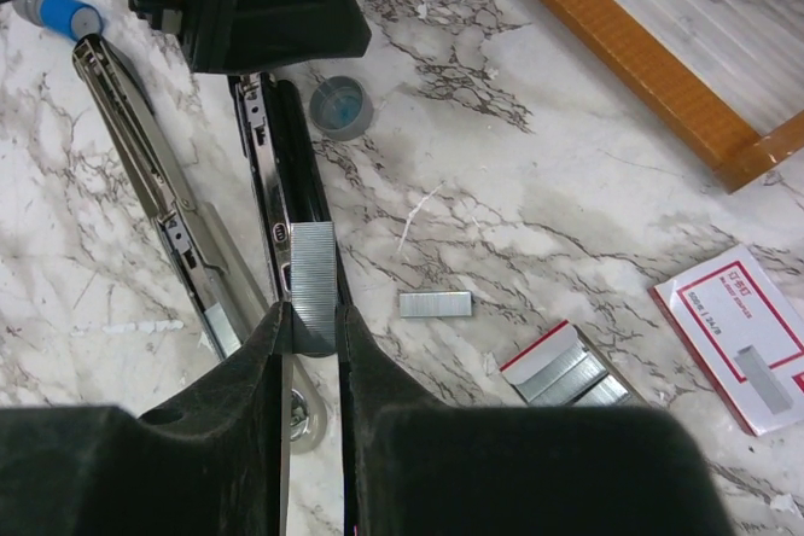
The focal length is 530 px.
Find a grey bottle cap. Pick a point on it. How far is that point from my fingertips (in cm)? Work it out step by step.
Where the fingertips would meet: at (320, 315), depth ≈ 14.9 cm
Grey bottle cap: at (341, 110), depth ≈ 29.4 cm
Ahead = object depth - fingertip depth = 29.4 - 14.9 = 14.5 cm
Right of the fingertips ≈ 0.7 cm
Down from the fingertips ≈ -9.7 cm
Straight-line distance = √(ahead² + right² + down²) = √(14.5² + 0.7² + (-9.7)²) = 17.5 cm
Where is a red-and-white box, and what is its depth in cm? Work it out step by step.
Location: (774, 373)
Opposite edges: (707, 374), (794, 312)
Apparent size = √((794 - 707)² + (374 - 312)²) = 107 px
Physical size ≈ 4.1 cm
Depth = focal length × physical size / apparent size = 530 × 4.1 / 107 = 20.3 cm
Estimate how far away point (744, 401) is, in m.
0.21
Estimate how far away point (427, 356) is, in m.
0.26
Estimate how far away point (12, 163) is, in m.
0.38
